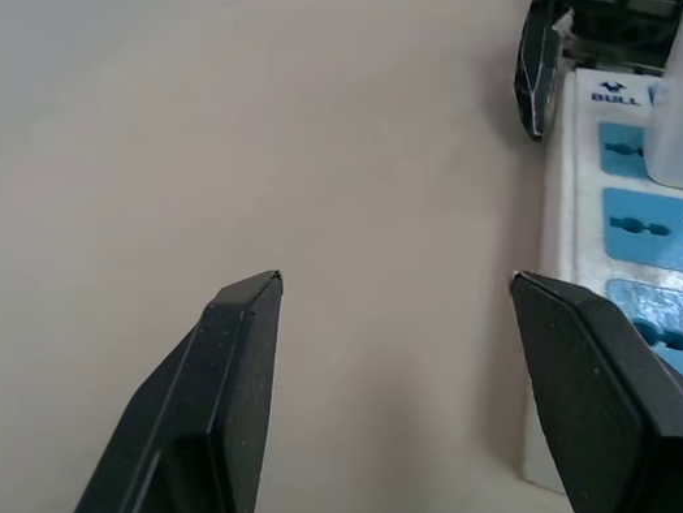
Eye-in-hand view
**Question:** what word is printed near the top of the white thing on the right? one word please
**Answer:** bull

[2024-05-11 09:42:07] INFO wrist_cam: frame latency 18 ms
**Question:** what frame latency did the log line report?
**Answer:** 18 ms

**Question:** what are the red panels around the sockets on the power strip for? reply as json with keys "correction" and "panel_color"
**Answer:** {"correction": "the panels around the sockets are blue, not red", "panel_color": "blue"}

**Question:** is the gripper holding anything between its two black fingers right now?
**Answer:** no, it's empty

**Question:** depth of the spot at column 250, row 473
Roughly is fine. Spell it out.
**Answer:** seven centimetres

